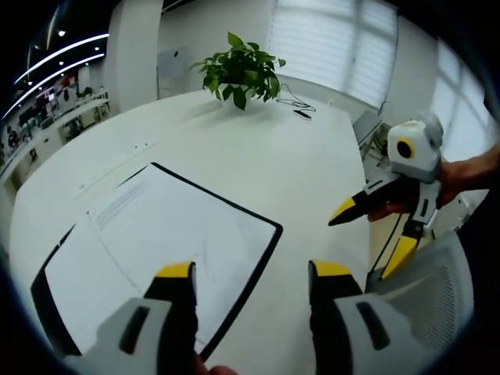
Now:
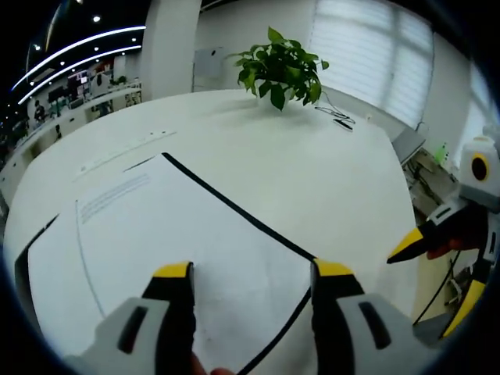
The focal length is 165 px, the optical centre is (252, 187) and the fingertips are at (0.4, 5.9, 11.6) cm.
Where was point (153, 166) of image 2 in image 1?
[147, 175]
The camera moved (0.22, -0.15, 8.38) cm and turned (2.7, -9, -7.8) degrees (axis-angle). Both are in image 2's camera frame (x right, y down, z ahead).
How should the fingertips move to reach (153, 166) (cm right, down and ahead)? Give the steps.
In image 1: (147, 175)
Lens distortion: too large to triangulate
Depth by eye ≈ 23.4 cm
Right of the camera ≈ -16.1 cm
Down from the camera ≈ -3.5 cm
From the fingertips = (right, down, depth) − fingertips = (-16.1, -3.5, 23.4) − (0.4, 5.9, 11.6) = (-16.5, -9.4, 11.8) cm
Would closing now pinch that exact spot? no
